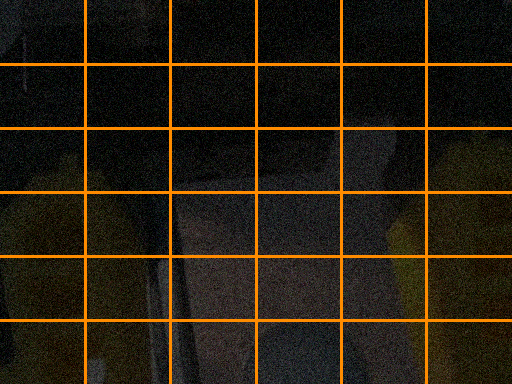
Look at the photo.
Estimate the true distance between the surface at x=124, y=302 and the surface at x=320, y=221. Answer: 32.7 cm
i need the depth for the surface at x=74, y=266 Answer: 11.7 cm
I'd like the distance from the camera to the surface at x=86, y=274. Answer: 11.6 cm
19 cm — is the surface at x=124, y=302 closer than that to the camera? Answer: Yep
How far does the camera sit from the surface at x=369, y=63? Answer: 13.1 cm
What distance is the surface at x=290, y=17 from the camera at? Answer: 12.0 cm
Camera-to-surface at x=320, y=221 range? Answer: 44.0 cm
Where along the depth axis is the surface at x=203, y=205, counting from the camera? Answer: 49.0 cm
